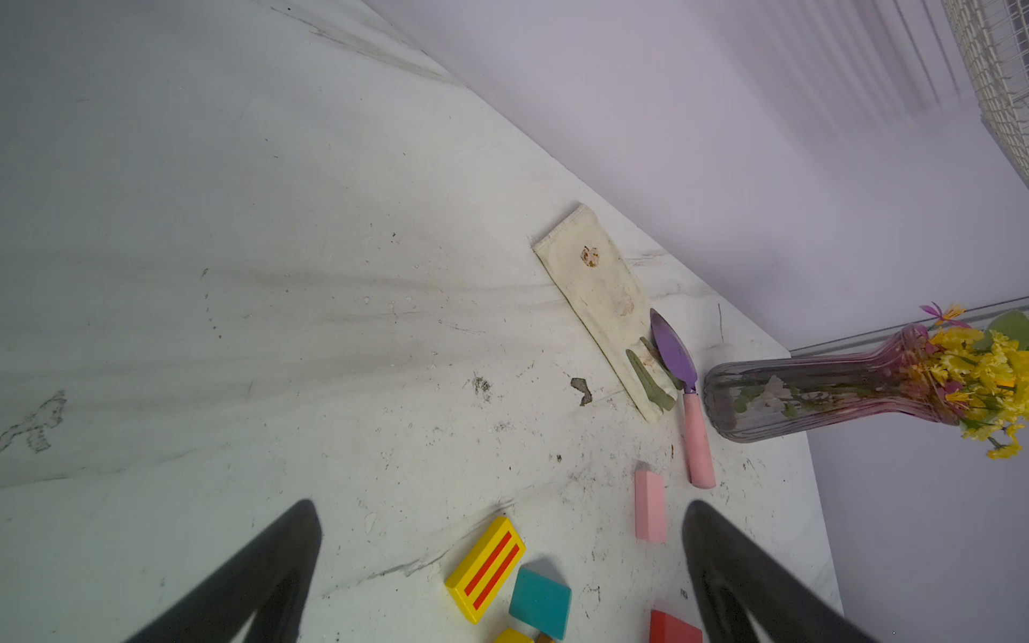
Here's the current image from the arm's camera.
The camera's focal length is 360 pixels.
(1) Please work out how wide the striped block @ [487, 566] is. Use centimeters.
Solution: 3.3 cm
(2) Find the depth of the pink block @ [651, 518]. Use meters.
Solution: 0.359 m
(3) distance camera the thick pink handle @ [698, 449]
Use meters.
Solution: 0.427 m
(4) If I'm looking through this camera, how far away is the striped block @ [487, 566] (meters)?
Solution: 0.254 m
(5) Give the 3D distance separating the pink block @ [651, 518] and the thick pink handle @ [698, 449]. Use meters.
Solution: 0.114 m
